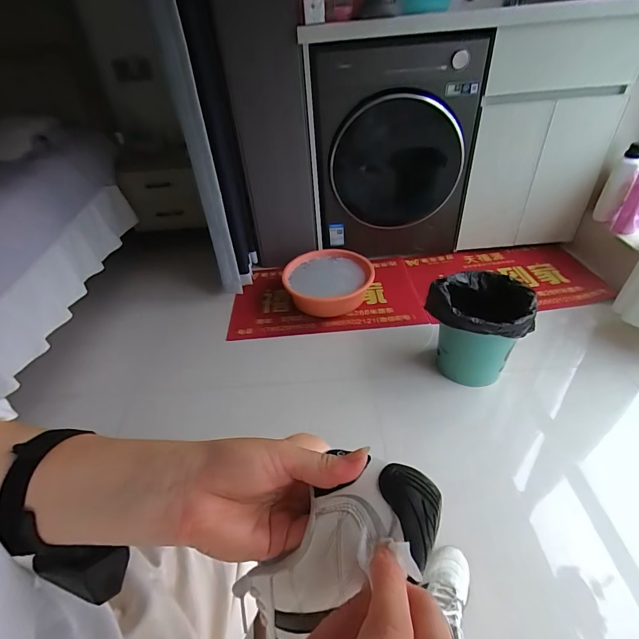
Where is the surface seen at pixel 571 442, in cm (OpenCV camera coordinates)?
(139.4, 68.2, 203.8)

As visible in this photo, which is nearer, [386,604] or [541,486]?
[386,604]

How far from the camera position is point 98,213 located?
163.0 cm

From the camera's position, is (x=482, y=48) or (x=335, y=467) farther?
(x=482, y=48)

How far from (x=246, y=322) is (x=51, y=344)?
689mm

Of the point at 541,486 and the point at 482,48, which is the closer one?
the point at 482,48

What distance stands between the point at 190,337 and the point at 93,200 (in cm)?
76.8

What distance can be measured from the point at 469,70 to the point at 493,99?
6.16 inches

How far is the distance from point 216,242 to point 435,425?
3.578 ft

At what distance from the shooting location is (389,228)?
175.5cm

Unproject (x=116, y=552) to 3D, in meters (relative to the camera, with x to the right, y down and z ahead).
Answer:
(-0.145, 0.166, 0.261)

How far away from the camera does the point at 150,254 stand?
5.987 feet

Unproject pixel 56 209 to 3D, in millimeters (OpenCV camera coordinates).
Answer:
(-1080, -452, 1511)

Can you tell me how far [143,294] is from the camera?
1.65m

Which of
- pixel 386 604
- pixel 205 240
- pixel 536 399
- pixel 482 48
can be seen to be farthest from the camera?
pixel 536 399

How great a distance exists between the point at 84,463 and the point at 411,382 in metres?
1.14

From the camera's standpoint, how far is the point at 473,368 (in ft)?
3.88

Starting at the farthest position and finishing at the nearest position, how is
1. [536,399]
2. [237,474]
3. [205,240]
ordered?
[536,399] → [205,240] → [237,474]

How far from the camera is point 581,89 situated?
141.7cm

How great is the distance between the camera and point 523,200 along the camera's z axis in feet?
5.41

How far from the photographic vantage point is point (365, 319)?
1493mm

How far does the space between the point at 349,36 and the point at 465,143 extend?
656 millimetres

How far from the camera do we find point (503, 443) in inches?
92.56
